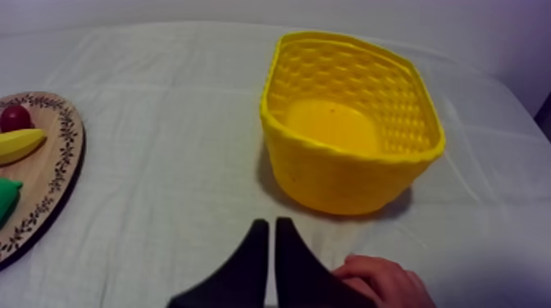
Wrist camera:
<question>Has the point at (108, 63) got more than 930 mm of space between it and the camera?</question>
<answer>No.</answer>
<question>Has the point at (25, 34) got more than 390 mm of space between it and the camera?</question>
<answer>Yes.</answer>
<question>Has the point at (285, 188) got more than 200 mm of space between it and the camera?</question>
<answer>Yes.</answer>
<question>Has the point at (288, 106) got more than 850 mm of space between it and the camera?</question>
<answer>No.</answer>
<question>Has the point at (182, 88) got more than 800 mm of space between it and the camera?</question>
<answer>No.</answer>
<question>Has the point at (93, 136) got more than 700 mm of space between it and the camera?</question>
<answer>No.</answer>
